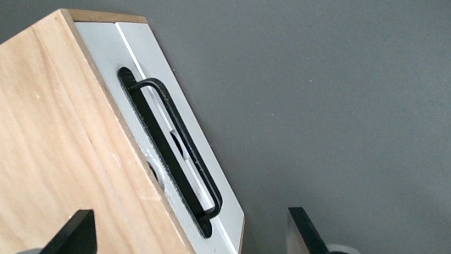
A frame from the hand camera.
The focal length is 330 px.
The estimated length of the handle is 168 millimeters.
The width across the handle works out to 37 millimeters.
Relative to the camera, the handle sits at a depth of 363 millimeters.
